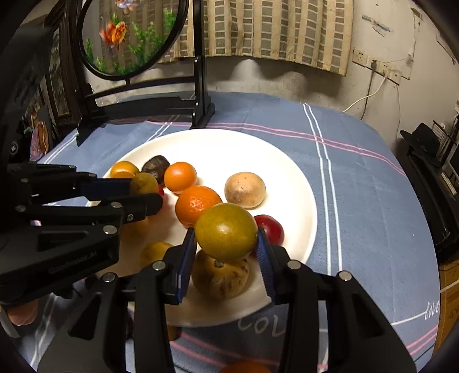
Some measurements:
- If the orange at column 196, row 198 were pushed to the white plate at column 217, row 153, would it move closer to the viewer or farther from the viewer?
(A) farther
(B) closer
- A
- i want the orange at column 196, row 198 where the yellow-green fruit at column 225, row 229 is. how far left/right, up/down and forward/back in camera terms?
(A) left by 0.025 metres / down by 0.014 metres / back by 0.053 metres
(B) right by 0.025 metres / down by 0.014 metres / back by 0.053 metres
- B
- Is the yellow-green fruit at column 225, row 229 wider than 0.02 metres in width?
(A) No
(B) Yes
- B
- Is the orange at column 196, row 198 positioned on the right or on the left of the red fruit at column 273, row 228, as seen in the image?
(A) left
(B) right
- A
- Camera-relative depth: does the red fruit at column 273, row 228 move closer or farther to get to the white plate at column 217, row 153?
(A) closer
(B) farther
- B
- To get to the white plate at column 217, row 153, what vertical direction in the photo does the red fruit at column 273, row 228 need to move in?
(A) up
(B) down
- A
